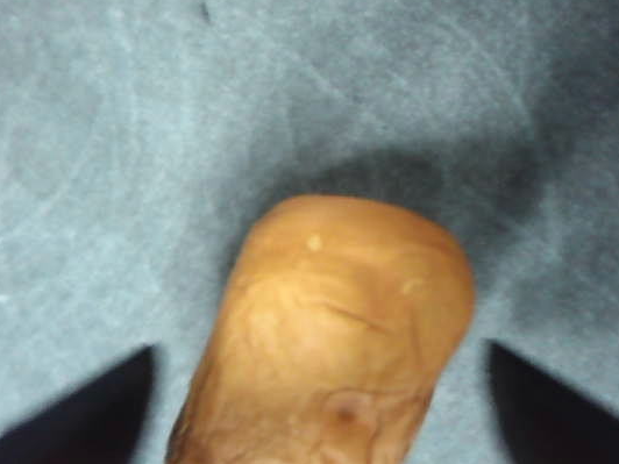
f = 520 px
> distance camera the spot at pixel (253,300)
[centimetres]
9.2
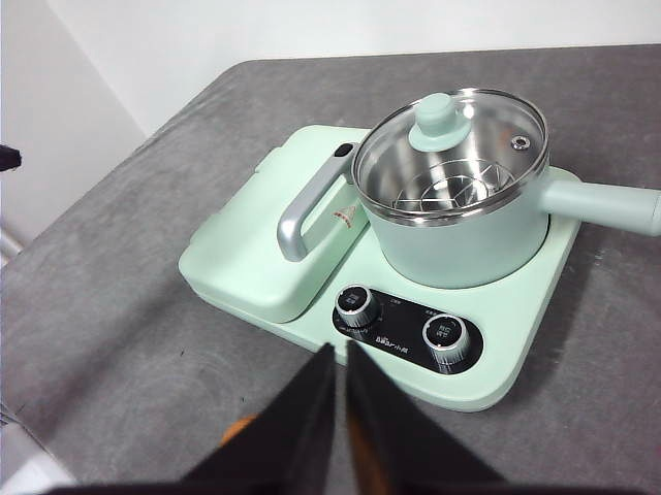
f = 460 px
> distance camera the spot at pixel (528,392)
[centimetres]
37.2
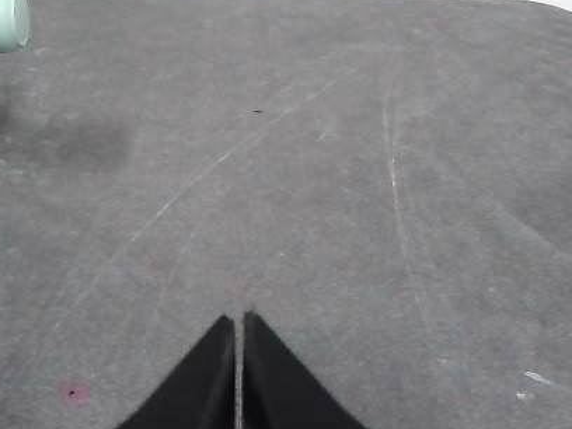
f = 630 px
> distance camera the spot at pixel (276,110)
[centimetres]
45.9
